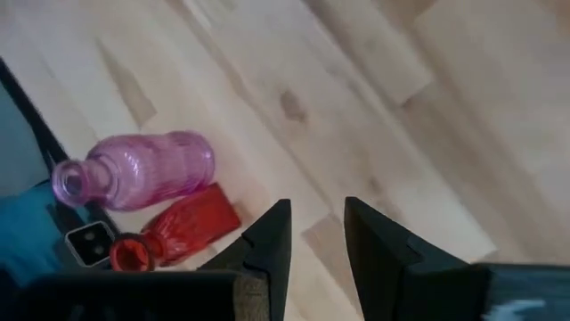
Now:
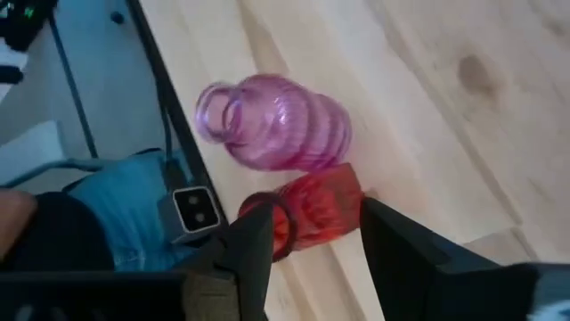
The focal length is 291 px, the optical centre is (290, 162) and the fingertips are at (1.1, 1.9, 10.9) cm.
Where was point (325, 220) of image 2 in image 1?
[194, 237]
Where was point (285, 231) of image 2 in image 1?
[146, 258]
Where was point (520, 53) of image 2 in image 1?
[316, 89]
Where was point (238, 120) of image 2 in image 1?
[92, 183]
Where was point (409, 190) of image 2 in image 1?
[262, 196]
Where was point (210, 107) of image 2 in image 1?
[64, 179]
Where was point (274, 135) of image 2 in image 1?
[133, 183]
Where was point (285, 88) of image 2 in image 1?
[130, 144]
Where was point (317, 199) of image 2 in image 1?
[187, 220]
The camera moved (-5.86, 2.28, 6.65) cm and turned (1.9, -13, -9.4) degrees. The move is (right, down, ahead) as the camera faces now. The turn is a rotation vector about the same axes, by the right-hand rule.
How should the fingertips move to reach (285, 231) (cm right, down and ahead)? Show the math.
Same point in image 1: (146, 258)
Lens distortion: small
Corrected for the turn = (146, 258) rotated by (-1.9, 13, 9.4) degrees = (207, 242)
Shift in x = 207 - 285 = -78 px
Pixels from centre = 207 - 290 = -83 px
Depth = (focal length * move right - pixels from centre * move ahead) / shift = (291 * (-5.86) - (-83) * 6.65) / (-78) = (-1705.26 - (-551.95)) / (-78) = -1153.31 / (-78) = 14.8 cm
Right of the camera = (x - centre x) * depth / focal length = (285 - 290) * 14.8 / 291 = -0.3 cm
Down from the camera = (y - centre y) * depth / focal length = (231 - 162) * 14.8 / 291 = 3.5 cm
Offset = (right, down, depth) - fingertips = (-0.3, 3.5, 14.8) - (1.1, 1.9, 10.9) = (-1.4, 1.6, 3.9) cm
Between the fingers? no
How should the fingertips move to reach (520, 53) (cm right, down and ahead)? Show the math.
Same point in image 1: (316, 89)
Lens distortion: small
Corrected for the turn = (316, 89) rotated by (-1.9, 13, 9.4) degrees = (396, 107)
Shift in x = 396 - 520 = -124 px
Pixels from centre = 396 - 290 = 106 px
Depth = (focal length * move right - pixels from centre * move ahead) / shift = (291 * (-5.86) - 106 * 6.65) / (-124) = (-1705.26 - 704.9) / (-124) = -2410.16 / (-124) = 19.4 cm
Right of the camera: about 15.5 cm
Down from the camera: about -7.4 cm
Offset = (right, down, depth) - fingertips = (15.5, -7.4, 19.4) - (1.1, 1.9, 10.9) = (14.4, -9.3, 8.5) cm
Between the fingers? no
